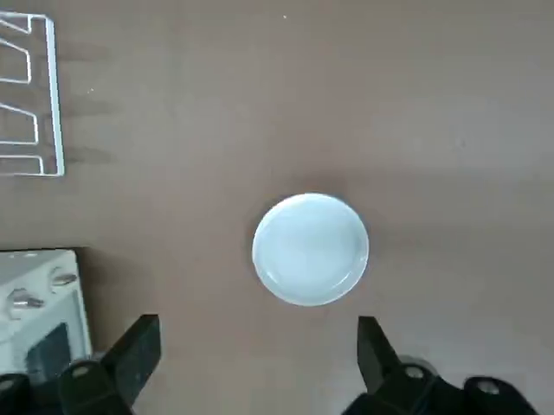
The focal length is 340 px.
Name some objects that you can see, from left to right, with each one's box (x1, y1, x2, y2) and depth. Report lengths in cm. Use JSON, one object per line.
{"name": "white wire rack", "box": [0, 10, 65, 177], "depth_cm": 51.6}
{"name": "white plate", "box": [252, 194, 370, 306], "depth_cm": 54.4}

